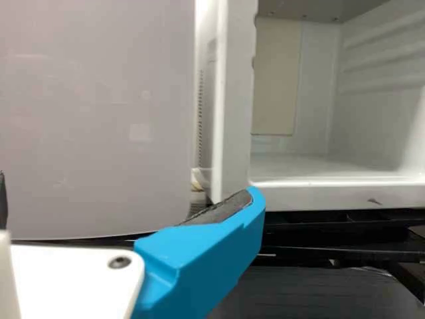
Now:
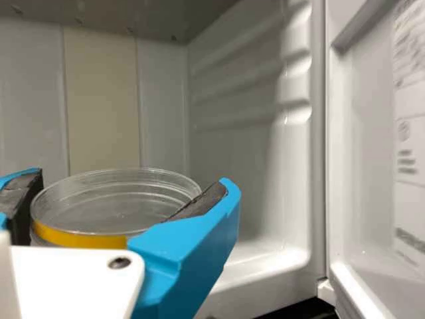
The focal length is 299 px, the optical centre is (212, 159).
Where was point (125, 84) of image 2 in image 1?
[292, 57]
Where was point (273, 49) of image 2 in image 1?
out of view
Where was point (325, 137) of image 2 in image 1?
out of view
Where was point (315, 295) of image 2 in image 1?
out of view
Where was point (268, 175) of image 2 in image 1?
[412, 124]
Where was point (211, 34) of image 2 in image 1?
[368, 15]
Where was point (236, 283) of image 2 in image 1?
[390, 186]
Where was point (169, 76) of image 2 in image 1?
[324, 49]
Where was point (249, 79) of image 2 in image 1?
[402, 52]
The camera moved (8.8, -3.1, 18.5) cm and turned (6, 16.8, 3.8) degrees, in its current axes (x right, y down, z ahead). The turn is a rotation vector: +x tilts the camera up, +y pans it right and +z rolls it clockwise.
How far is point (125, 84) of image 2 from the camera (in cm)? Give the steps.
In image 1: (292, 57)
Lens distortion: small
With the camera's turn undone = (292, 57) rotated by (-6, -16.8, -3.8) degrees = (196, 92)
Shift in x = 196 - 125 = 71 px
Pixels from centre = 196 - 212 = -16 px
Depth = (focal length * move right - pixels from centre * move ahead) / shift = (299 * 8.8 - (-16) * 18.5) / 71 = (2631.2 - (-296)) / 71 = 2927.2 / 71 = 41.2 cm
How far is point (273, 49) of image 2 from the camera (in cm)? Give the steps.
In image 1: out of view, so can't triangulate
Estimated depth ~ 28.9 cm
